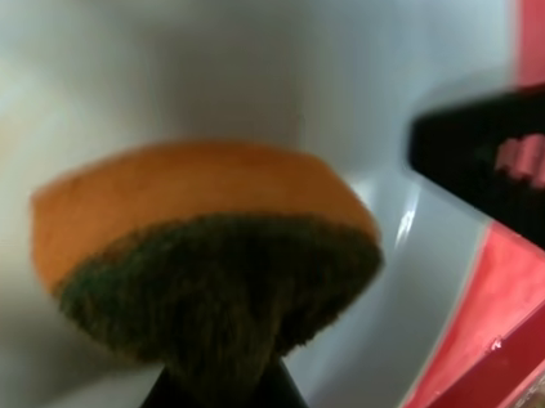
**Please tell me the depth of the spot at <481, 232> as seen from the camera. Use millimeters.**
Approximately 145 millimeters.

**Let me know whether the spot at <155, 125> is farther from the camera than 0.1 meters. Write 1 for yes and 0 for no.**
0

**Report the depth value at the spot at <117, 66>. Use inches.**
Approximately 3.0 inches.

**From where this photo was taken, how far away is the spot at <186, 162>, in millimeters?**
Approximately 89 millimeters.

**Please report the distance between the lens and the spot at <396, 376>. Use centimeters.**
Approximately 14.7 centimeters.

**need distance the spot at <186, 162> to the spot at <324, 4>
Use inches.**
Approximately 1.8 inches.

